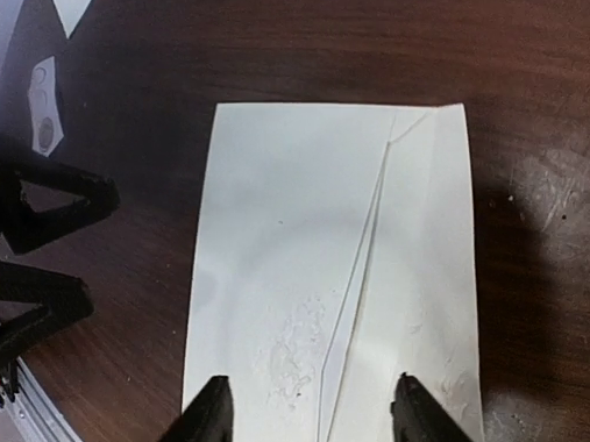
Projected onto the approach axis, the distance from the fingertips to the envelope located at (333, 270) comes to 7cm.
